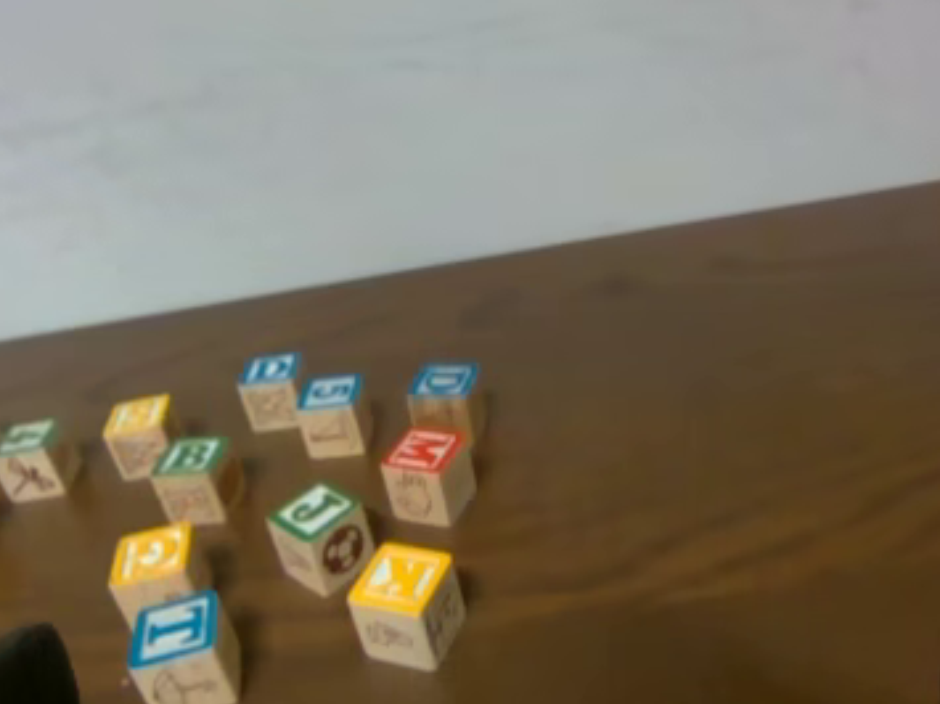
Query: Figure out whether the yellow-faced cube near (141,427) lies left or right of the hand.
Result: left
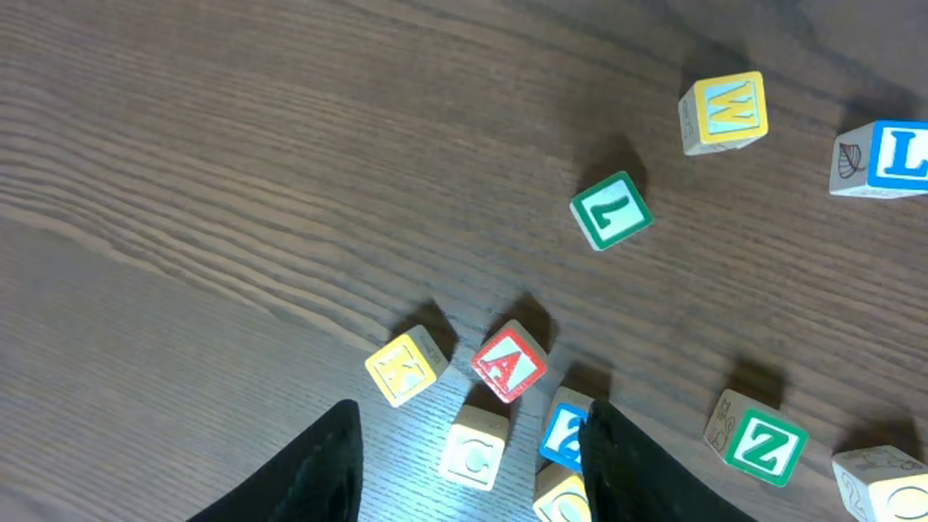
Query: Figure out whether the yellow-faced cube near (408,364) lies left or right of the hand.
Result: left
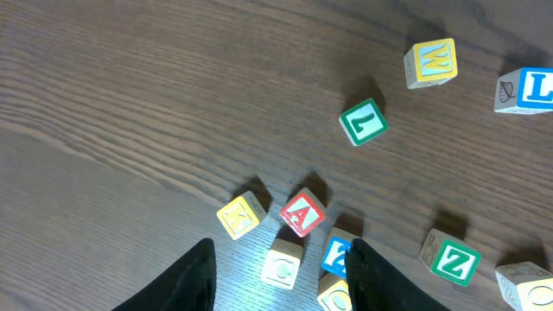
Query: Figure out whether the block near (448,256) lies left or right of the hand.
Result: right
